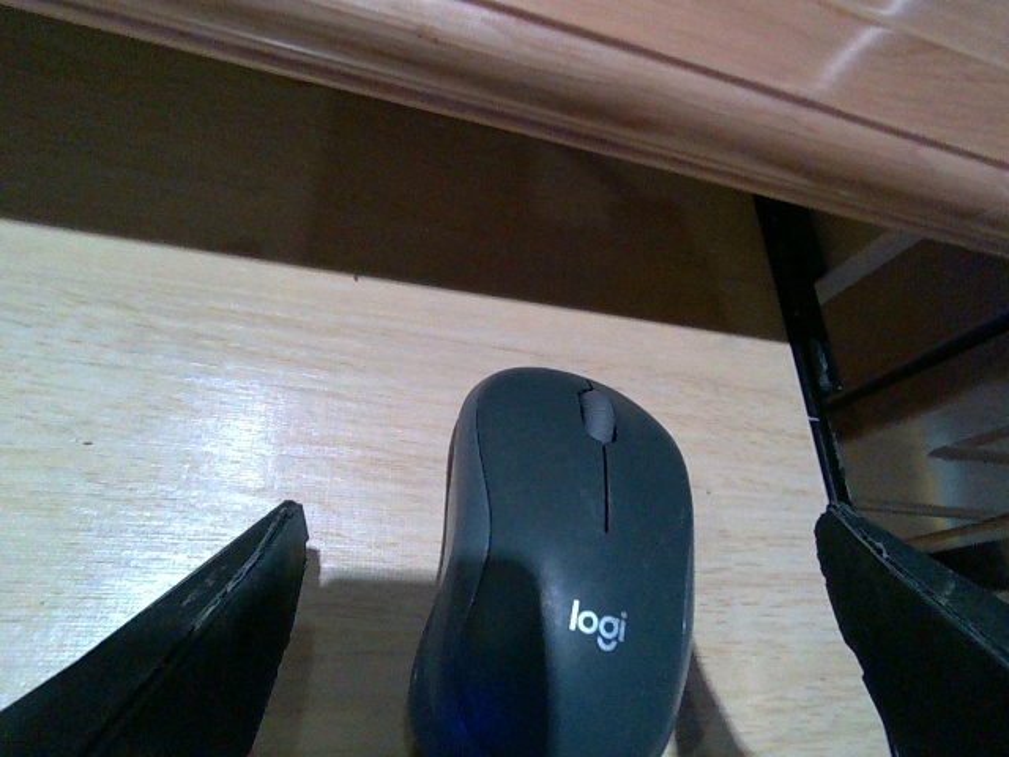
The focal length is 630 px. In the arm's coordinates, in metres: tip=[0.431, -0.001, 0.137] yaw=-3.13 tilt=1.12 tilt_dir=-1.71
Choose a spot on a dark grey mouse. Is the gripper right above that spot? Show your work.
Dark grey mouse: at (560, 570)
Going straight down, the gripper lands at: (524, 553)
Error right in the image ≈ 0.007 m
Error up in the image ≈ -0.003 m
Image right, in the arm's axes = (cos(yaw), sin(yaw)) = (cos(-3.13), sin(-3.13)) = (-1.000, -0.012)
Image up, in the arm's axes = (-sin(yaw), cos(yaw)) = (0.012, -1.000)
Move = error right × image right + error up × image up = 0.007 × (-1.000, -0.012) + (-0.003) × (0.012, -1.000) = (-0.007, 0.003) m
New position = tip + move = (0.431, -0.001) + (-0.007, 0.003) = (0.424, 0.002) m
Length of the move = √((-0.007)² + 0.003²) = 0.008 m
Lined up (within 0.02 m)? 0.008 < 0.02, so yes
